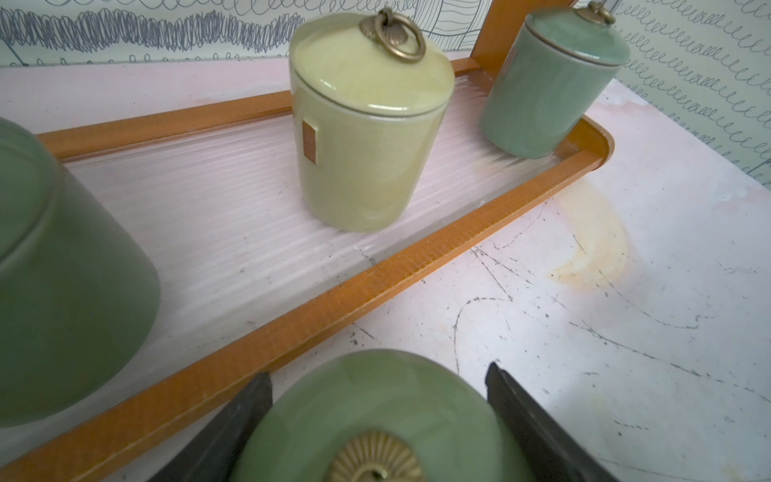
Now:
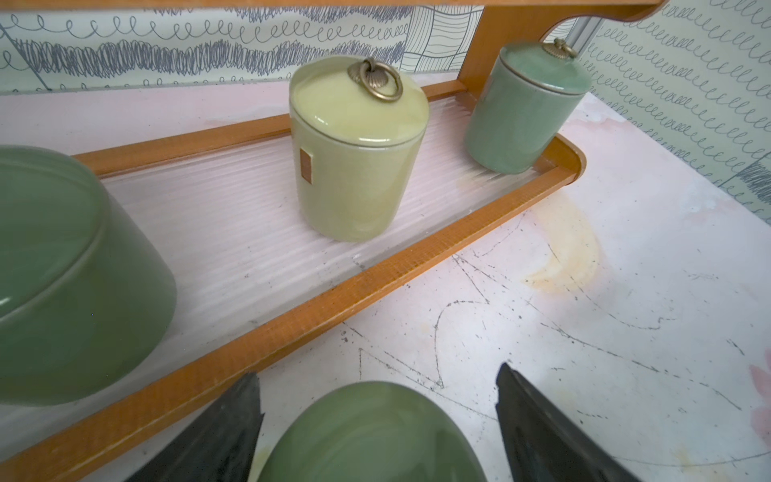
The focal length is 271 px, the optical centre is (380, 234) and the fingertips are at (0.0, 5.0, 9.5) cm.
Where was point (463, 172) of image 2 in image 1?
[479, 156]
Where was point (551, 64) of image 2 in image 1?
[585, 30]
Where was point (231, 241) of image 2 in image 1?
[224, 231]
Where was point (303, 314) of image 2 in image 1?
[307, 314]
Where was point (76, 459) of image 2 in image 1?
out of view
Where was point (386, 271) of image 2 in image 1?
[401, 265]
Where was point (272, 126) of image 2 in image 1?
[270, 103]
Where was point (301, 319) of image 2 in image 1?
[305, 321]
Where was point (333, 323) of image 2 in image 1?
[341, 324]
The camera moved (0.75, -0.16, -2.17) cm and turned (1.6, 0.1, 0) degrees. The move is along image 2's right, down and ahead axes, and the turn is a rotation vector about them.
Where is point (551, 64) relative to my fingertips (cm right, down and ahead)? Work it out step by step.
Same point in image 1: (585, 30)
Lens distortion: small
Without the rotation = (585, 30) rotated by (-1.6, -0.1, 0) degrees = (580, 42)
Shift in x = 580 − 551 = 29 px
Pixels from centre = 580 − 380 = 200 px
Depth = (focal length × move right − pixels from centre × move ahead) / shift = (271 × 0.75 − 200 × (-2.17)) / 29 = (203.25 − (-434)) / 29 = 637.25 / 29 = 22.0 cm
Right of the camera ≈ 14.0 cm
Down from the camera ≈ -13.0 cm
From the fingertips = (right, down, depth) − fingertips = (14.0, -13.0, 22.0) − (0.0, 5.0, 9.5) = (14.0, -18.0, 12.5) cm
Between the fingers? no
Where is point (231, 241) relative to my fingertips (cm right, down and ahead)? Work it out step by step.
Same point in image 1: (224, 231)
Lens distortion: small
Without the rotation = (224, 231) rotated by (-1.6, -0.1, 0) degrees = (223, 239)
Shift in x = 223 − 231 = -8 px, too small to triangulate
Depth ≈ 19.4 cm
Right of the camera = (x − centre x) × depth / focal length = (231 − 380) × 19.4 / 271 = -10.7 cm
Down from the camera = (y − centre y) × depth / focal length = (241 − 234) × 19.4 / 271 = 0.5 cm
From the fingertips = (right, down, depth) − fingertips = (-10.7, 0.5, 19.4) − (0.0, 5.0, 9.5) = (-10.7, -4.5, 9.9) cm
Between the fingers? no
